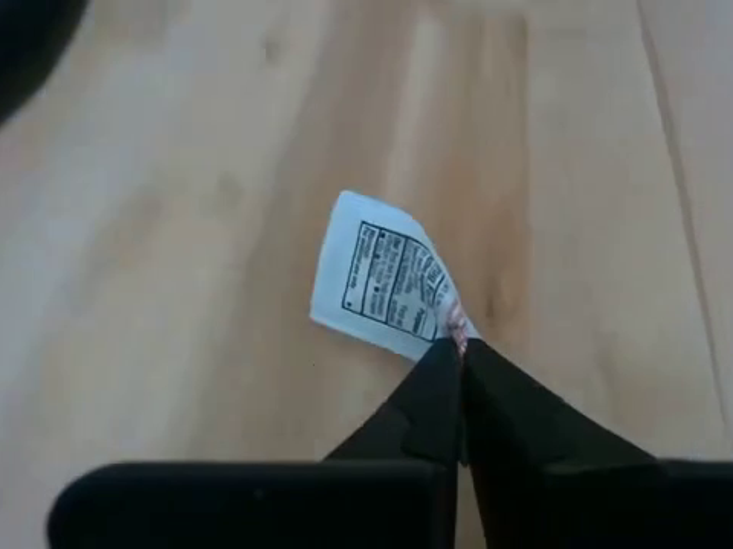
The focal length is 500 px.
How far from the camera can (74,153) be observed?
0.177 meters

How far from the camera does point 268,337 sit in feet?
0.420

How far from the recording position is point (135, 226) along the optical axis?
0.155m

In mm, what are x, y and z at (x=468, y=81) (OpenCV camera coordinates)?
(36, -67, 170)

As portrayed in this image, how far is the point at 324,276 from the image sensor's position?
12.6 centimetres

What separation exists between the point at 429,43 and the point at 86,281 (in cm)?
14.1

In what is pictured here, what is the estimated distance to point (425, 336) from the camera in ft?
0.387

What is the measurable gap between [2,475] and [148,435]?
3.3 centimetres

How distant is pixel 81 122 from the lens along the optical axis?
0.186 metres

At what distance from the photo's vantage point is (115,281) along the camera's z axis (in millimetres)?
145

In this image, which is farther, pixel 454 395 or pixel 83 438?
pixel 83 438

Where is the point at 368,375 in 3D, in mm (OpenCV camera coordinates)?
(1, 24, 118)

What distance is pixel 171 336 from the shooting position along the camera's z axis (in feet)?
0.434

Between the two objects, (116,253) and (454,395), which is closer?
(454,395)

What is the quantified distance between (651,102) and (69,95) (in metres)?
0.208

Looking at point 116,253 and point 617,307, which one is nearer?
point 617,307

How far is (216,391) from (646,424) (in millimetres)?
99

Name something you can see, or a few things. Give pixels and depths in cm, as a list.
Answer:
- white packet (448,324): 11.7 cm
